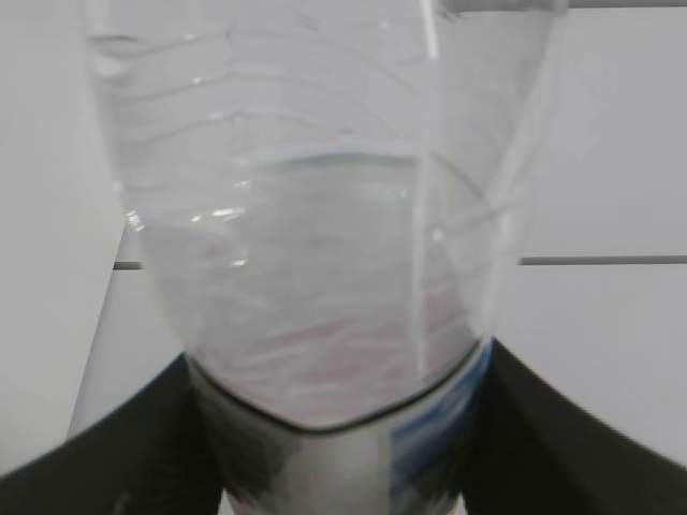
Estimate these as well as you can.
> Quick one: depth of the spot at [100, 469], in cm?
6.5 centimeters
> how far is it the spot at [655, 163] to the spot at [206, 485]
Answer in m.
0.441 meters
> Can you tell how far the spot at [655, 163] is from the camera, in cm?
42.4 centimeters
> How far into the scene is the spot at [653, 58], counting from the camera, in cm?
46.9 centimeters
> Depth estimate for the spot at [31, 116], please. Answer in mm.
355 millimeters
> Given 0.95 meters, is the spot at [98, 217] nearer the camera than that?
Yes
